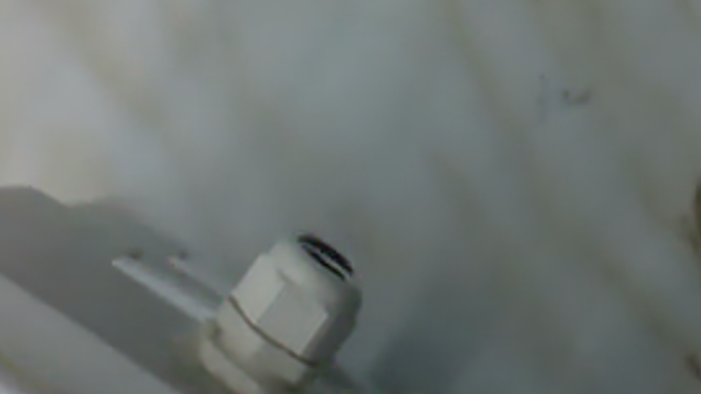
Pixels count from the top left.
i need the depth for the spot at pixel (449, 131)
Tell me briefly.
Close to 42.5 cm.
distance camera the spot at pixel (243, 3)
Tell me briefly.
Maybe 42.8 cm.
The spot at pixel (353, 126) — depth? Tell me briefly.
Depth: 42.8 cm.
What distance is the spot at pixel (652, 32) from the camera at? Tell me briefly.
Estimated at 41.7 cm.
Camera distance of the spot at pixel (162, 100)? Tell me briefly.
43.2 cm or so.
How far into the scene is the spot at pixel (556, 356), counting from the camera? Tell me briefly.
About 42.7 cm.
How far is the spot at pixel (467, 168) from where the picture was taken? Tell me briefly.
Somewhere near 42.5 cm.
